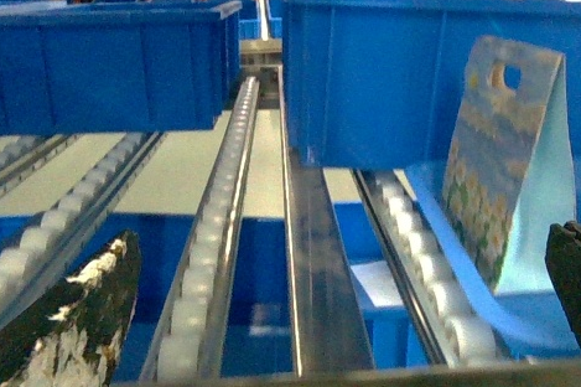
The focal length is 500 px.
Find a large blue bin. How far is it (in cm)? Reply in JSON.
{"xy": [374, 97], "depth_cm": 46.7}
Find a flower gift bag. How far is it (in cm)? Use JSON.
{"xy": [509, 174], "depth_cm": 30.4}
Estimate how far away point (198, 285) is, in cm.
34.4
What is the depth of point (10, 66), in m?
0.657
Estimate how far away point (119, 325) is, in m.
0.090
